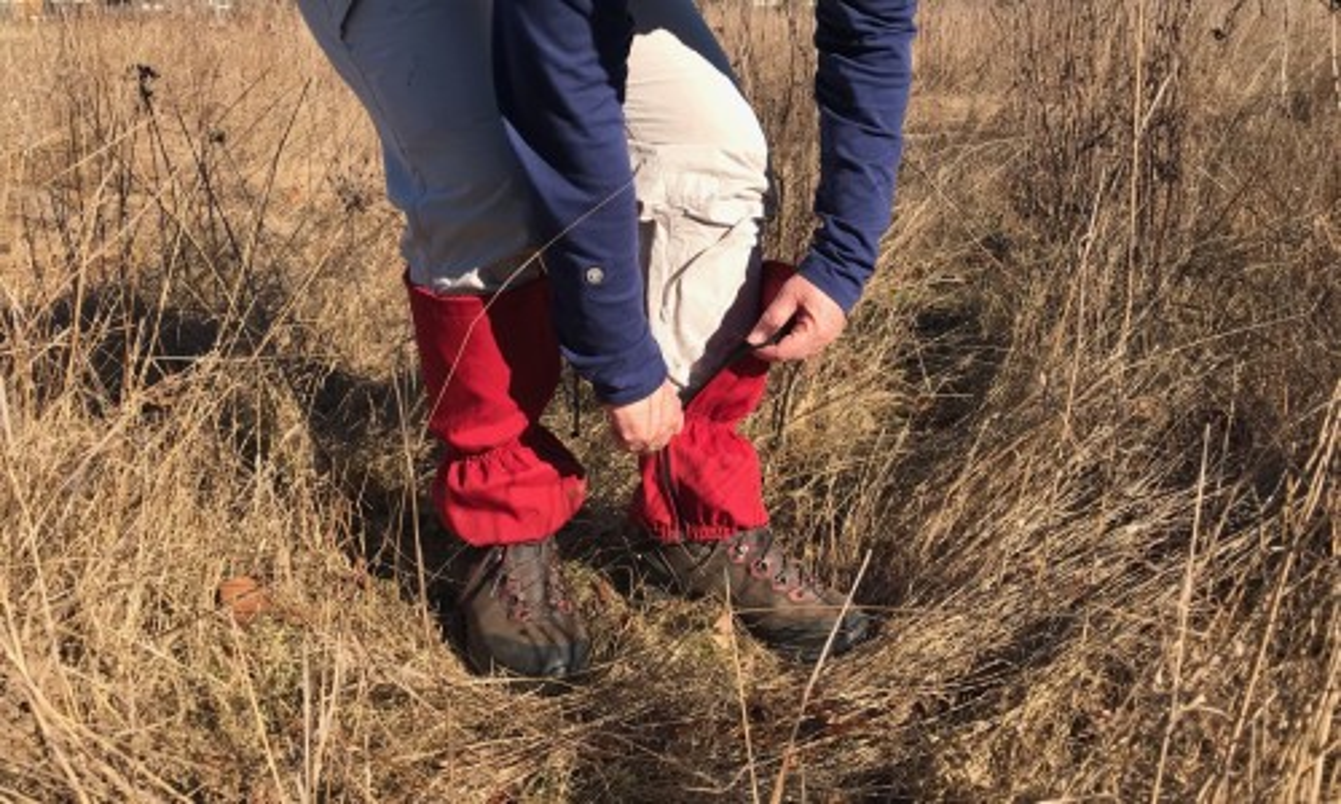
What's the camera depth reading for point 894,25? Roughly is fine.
I'd say 2.0m.
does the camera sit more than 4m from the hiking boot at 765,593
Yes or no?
no
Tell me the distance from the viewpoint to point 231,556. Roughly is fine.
Somewhere near 2.1m.
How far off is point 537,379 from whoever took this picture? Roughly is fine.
Point 537,379 sits about 2.1m away.
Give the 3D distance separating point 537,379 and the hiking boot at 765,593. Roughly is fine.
0.4m
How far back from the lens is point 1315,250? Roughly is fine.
2.6m from the camera.
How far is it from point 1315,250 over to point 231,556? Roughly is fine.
I'd say 1.6m.
